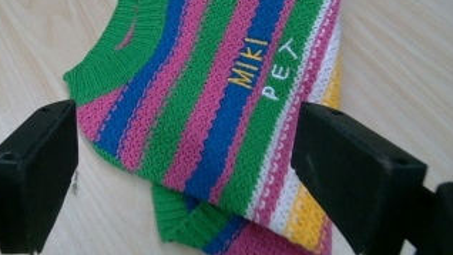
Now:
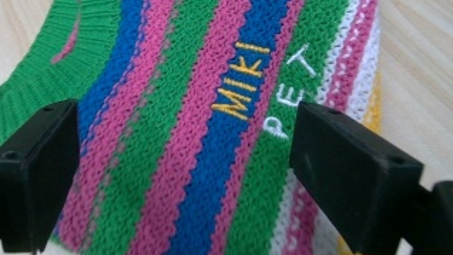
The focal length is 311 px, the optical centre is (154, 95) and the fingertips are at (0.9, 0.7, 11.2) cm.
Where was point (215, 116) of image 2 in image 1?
[229, 86]
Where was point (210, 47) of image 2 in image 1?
[227, 41]
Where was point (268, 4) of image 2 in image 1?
[267, 13]
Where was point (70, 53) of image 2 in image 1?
[128, 43]
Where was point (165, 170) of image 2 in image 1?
[195, 119]
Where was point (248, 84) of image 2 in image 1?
[252, 65]
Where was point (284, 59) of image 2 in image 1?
[277, 48]
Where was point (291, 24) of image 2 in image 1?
[282, 26]
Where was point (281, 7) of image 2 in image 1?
[275, 15]
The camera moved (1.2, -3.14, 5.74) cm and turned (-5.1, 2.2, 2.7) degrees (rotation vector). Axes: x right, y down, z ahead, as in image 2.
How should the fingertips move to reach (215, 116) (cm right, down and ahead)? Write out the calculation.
In image 1: (229, 86)
Lens distortion: small
With the camera's turn undone = (229, 86) rotated by (5.1, -2.2, -2.7) degrees = (216, 55)
Disparity in y = 55 − 116 = -61 px
Pixels from centre = 55 − 95 = -40 px
Depth = (focal length × move down − pixels from centre × move ahead) / disparity = (311 × (-3.14) − (-40) × 5.74) / (-61) = (-976.54 − (-229.6)) / (-61) = -746.94 / (-61) = 12.2 cm
Right of the camera = (x − centre x) × depth / focal length = (215 − 154) × 12.2 / 311 = 2.4 cm
Down from the camera = (y − centre y) × depth / focal length = (116 − 95) × 12.2 / 311 = 0.8 cm
Offset = (right, down, depth) − fingertips = (2.4, 0.8, 12.2) − (0.9, 0.7, 11.2) = (1.5, 0.1, 1.0) cm
If I closed now, would that point be between the fingertips? maybe
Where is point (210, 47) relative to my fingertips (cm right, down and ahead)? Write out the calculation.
In image 1: (227, 41)
Lens distortion: small
With the camera's turn undone = (227, 41) rotated by (5.1, -2.2, -2.7) degrees = (213, 9)
Disparity in y = 9 − 47 = -38 px
Pixels from centre = 9 − 95 = -86 px
Depth = (focal length × move down − pixels from centre × move ahead) / disparity = (311 × (-3.14) − (-86) × 5.74) / (-38) = (-976.54 − (-493.64)) / (-38) = -482.9 / (-38) = 12.7 cm
Right of the camera = (x − centre x) × depth / focal length = (210 − 154) × 12.7 / 311 = 2.3 cm
Down from the camera = (y − centre y) × depth / focal length = (47 − 95) × 12.7 / 311 = -2.0 cm
Offset = (right, down, depth) − fingertips = (2.3, -2.0, 12.7) − (0.9, 0.7, 11.2) = (1.4, -2.7, 1.5) cm
If I closed now, would that point be between the fingertips? no
